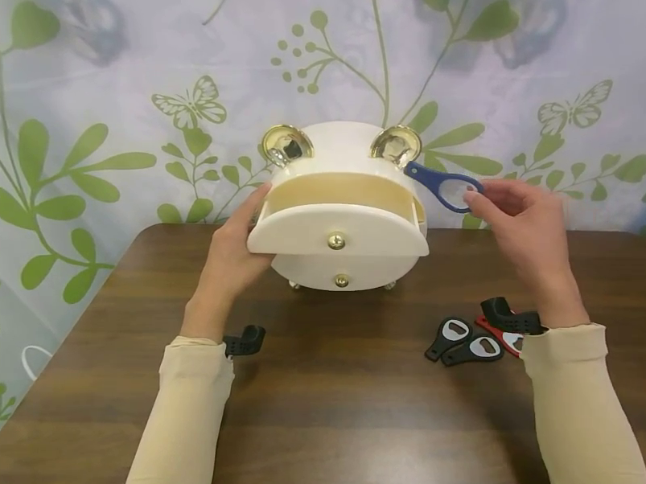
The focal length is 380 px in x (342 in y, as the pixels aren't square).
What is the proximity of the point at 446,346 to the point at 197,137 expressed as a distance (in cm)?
56.3

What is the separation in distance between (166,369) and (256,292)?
241 mm

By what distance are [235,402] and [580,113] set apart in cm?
70.4

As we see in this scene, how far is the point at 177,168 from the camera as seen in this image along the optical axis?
0.737 meters

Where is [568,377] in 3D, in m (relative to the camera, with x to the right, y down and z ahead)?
(0.226, 0.139, 0.324)

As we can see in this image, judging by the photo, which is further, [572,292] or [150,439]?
[150,439]

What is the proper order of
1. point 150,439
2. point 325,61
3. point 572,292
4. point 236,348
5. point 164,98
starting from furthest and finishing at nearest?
point 164,98, point 325,61, point 236,348, point 150,439, point 572,292

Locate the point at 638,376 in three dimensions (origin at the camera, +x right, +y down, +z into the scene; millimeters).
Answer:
(440, 208, 483)

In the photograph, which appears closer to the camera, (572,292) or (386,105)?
(572,292)

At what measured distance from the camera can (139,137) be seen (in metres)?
0.686

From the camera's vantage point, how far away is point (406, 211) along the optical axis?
18.35 inches

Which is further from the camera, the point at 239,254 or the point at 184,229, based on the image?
the point at 184,229

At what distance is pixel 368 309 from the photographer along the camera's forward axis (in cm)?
60.0

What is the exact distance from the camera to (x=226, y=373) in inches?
16.26

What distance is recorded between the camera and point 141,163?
2.347 ft

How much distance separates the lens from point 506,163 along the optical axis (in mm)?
623

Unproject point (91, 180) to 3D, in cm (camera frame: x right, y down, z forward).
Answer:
(-38.0, -11.1, 66.5)

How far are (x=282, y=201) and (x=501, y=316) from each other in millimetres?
294

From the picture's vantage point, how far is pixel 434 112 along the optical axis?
589 mm

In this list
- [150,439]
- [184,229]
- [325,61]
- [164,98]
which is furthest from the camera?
[184,229]

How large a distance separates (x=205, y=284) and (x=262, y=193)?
0.136 metres

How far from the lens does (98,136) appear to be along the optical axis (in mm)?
646

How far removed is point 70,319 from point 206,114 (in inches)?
16.51
